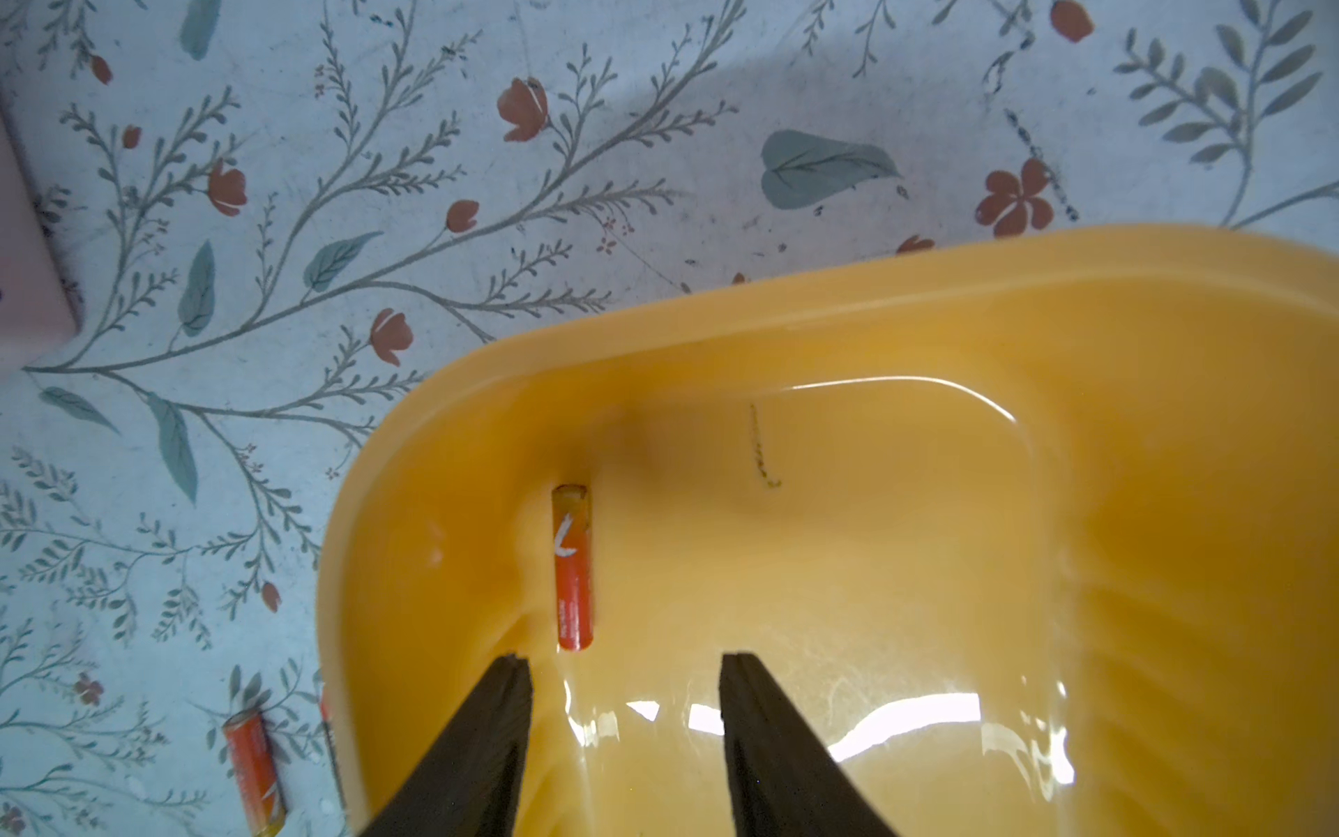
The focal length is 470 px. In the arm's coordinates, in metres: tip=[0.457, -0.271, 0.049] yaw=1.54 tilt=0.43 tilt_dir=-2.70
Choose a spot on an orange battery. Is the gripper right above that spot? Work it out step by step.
Orange battery: pixel (569, 495)
Where the gripper would land: (666, 595)
Error right in the image ≈ -0.026 m
Error up in the image ≈ 0.026 m
Image right, in the arm's axes = (cos(yaw), sin(yaw)) = (cos(1.54), sin(1.54)) = (0.031, 1.000)
Image up, in the arm's axes = (-sin(yaw), cos(yaw)) = (-1.000, 0.031)
Move = error right × image right + error up × image up = -0.026 × (0.031, 1.000) + 0.026 × (-1.000, 0.031) = (-0.027, -0.025) m
Goal = tip + move = (0.457, -0.271) + (-0.027, -0.025) = (0.430, -0.296) m
Distance to move = √((-0.027)² + (-0.025)²) = 0.037 m
Lined up (within 0.02 m)? 0.037 ≥ 0.02, so no
